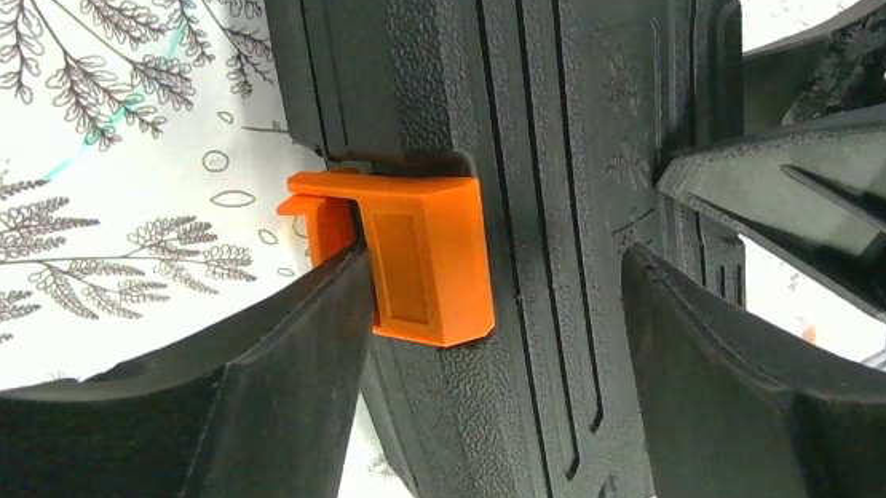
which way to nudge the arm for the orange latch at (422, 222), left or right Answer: left
